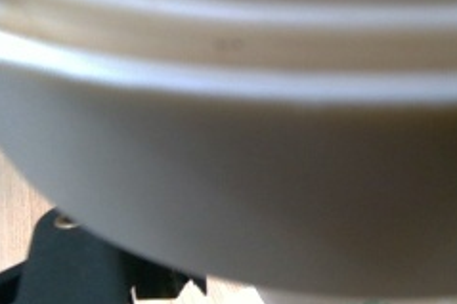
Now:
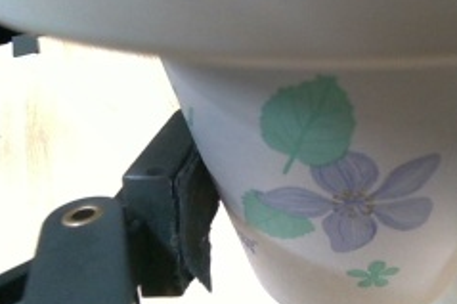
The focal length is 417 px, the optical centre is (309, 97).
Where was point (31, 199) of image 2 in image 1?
[33, 214]
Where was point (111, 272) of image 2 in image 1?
on the gripper
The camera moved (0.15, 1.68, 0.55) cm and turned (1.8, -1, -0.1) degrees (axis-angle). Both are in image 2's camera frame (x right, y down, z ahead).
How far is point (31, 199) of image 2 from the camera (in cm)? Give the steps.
Match in image 1: (33, 214)
Lens distortion: small
Without the rotation = (33, 214) rotated by (-1.8, 1, 0.1) degrees = (41, 226)
Disparity in y = 226 − 199 = 27 px
Pixels from centre = 226 − 97 = 129 px
Depth = (focal length × move down − pixels from centre × move ahead) / disparity = (417 × 1.68 − 129 × 0.55) / 27 = (700.56 − 70.95) / 27 = 629.61 / 27 = 23.3 cm
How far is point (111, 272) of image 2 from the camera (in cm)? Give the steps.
Match in image 1: it moves with the camera, so can't triangulate
Depth ≈ 5.4 cm
